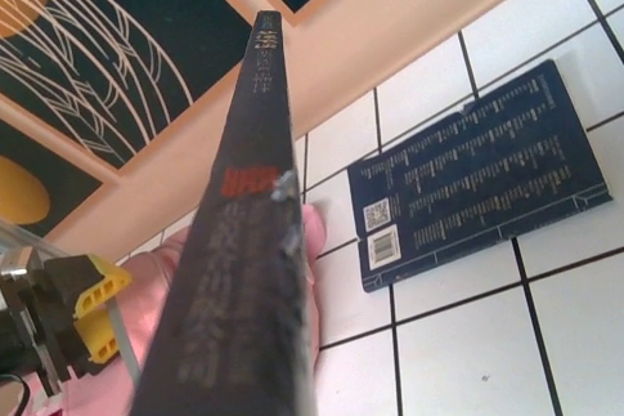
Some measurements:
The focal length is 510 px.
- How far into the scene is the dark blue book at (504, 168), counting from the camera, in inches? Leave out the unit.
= 14.6
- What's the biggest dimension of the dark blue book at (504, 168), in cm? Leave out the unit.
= 18.4
